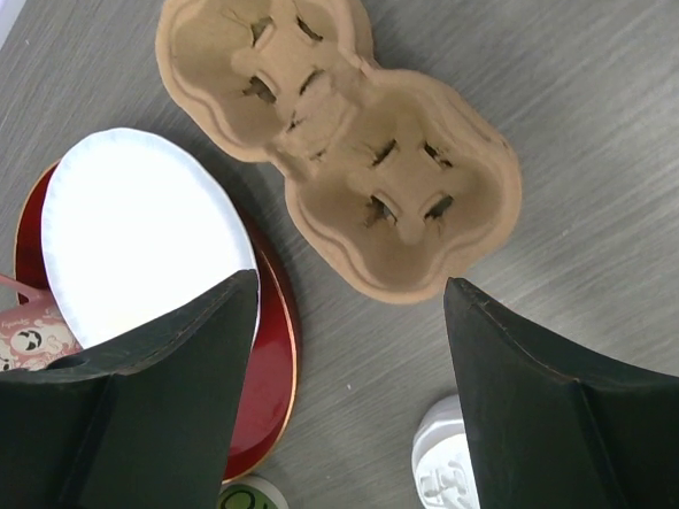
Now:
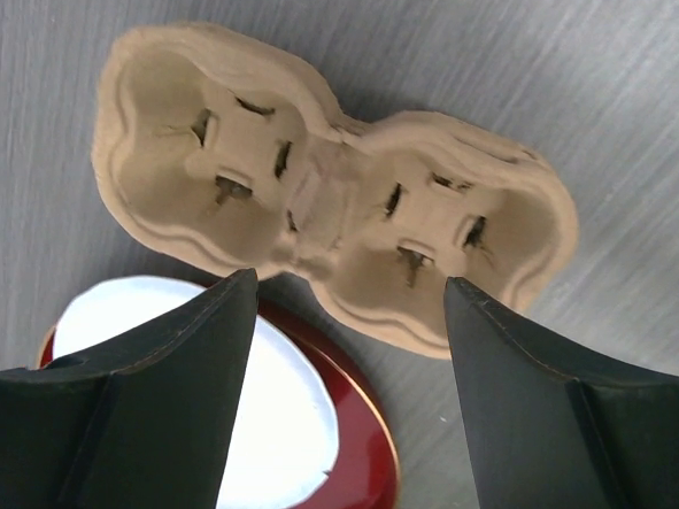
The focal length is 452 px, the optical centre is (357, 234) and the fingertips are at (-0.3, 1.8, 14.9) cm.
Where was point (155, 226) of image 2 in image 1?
[185, 84]
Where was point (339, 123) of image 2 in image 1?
[364, 55]
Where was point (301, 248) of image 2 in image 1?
[290, 141]
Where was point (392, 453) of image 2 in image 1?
[289, 402]
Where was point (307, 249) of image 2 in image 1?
[294, 146]
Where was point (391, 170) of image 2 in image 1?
[393, 126]
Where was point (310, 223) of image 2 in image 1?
[305, 121]
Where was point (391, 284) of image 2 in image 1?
[351, 216]
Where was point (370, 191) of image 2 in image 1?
[367, 126]
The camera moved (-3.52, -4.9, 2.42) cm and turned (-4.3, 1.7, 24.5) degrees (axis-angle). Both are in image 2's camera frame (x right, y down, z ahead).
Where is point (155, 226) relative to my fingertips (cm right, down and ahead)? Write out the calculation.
In image 1: (185, 84)
Lens distortion: small
With the camera's turn undone = (185, 84) rotated by (4.3, -1.7, -24.5) degrees = (110, 136)
Shift in y = 136 - 226 = -90 px
Pixels from centre = 136 - 234 = -98 px
Depth = (focal length · move down - pixels from centre · move ahead) / shift = (452 · (-4.9) - (-98) · 2.42) / (-90) = (-2214.8 - (-237.16)) / (-90) = -1977.64 / (-90) = 22.0 cm
Right of the camera = (x - centre x) · depth / focal length = (155 - 357) · 22.0 / 452 = -9.8 cm
Down from the camera = (y - centre y) · depth / focal length = (226 - 234) · 22.0 / 452 = -0.4 cm
Offset = (right, down, depth) - fingertips = (-9.8, -0.4, 22.0) - (-0.3, 1.8, 14.9) = (-9.5, -2.2, 7.1) cm
Between the fingers? no
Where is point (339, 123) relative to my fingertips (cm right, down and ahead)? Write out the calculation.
In image 1: (364, 55)
Lens distortion: small
With the camera's turn undone = (364, 55) rotated by (4.3, -1.7, -24.5) degrees = (266, 32)
Shift in y = 32 - 123 = -91 px
Pixels from centre = 32 - 234 = -202 px
Depth = (focal length · move down - pixels from centre · move ahead) / shift = (452 · (-4.9) - (-202) · 2.42) / (-91) = (-2214.8 - (-488.84)) / (-91) = -1725.96 / (-91) = 19.0 cm
Right of the camera = (x - centre x) · depth / focal length = (339 - 357) · 19.0 / 452 = -0.8 cm
Down from the camera = (y - centre y) · depth / focal length = (123 - 234) · 19.0 / 452 = -4.7 cm
Offset = (right, down, depth) - fingertips = (-0.8, -4.7, 19.0) - (-0.3, 1.8, 14.9) = (-0.5, -6.5, 4.1) cm
Between the fingers? no
